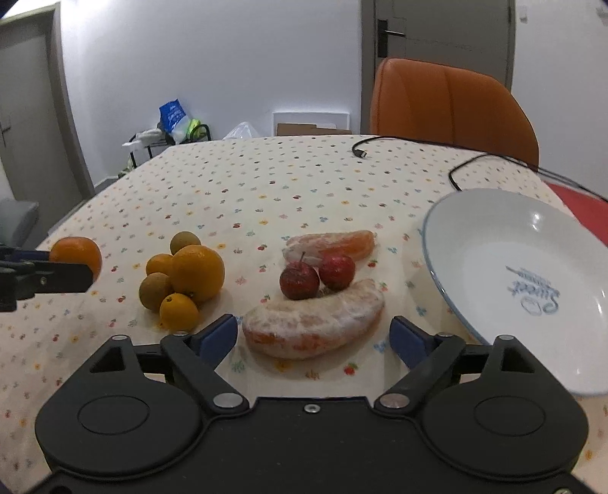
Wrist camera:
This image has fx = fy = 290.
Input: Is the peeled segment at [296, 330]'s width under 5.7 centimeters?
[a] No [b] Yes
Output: b
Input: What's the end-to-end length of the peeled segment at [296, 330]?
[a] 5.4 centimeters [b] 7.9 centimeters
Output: b
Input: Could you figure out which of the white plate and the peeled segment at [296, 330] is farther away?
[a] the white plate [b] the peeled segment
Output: a
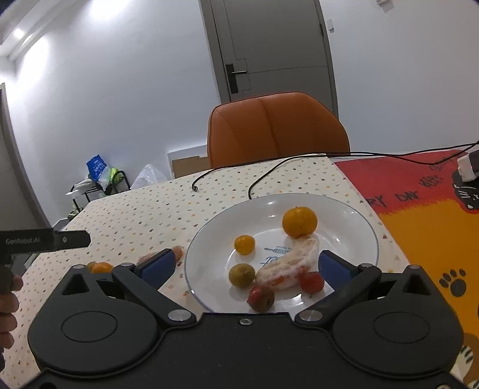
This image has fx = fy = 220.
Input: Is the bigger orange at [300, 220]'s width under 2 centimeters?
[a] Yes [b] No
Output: b
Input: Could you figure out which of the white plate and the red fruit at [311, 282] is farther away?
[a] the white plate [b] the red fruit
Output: a
